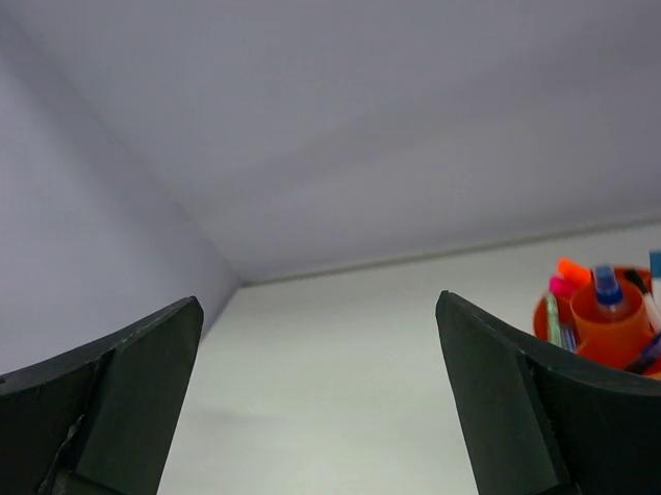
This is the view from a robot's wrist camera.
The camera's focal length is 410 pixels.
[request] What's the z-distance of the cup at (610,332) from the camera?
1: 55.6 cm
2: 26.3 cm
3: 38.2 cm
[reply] 3
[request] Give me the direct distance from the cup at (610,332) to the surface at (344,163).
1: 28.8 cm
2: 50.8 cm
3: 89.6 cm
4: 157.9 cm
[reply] 2
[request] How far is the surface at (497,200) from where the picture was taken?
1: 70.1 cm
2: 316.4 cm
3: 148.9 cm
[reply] 1
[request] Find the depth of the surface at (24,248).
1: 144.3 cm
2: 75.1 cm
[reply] 2
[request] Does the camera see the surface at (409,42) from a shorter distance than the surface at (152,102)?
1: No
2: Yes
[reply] 2
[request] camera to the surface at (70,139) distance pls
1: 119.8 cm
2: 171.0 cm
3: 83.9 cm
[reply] 3
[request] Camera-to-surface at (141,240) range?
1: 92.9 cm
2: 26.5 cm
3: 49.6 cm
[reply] 1
